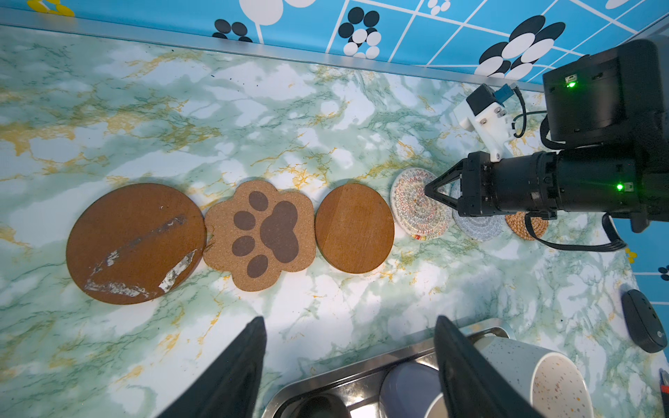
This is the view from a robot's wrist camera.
**Which direction in the image, down or up, should the cork paw be moved toward the speckled cream cup?**
Down.

**If the gripper's fingertips can go 0.1 m, is the scuffed brown disc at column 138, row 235 close enough to reach in a straight line? Write 1 for yes and 0 for no.**
0

**Left or right: in which direction does the speckled cream cup need to move to be horizontally centred, with the camera kept still?**
Left.

**To end up at the scuffed brown disc, should the cork paw be nudged left or right?**
Left.

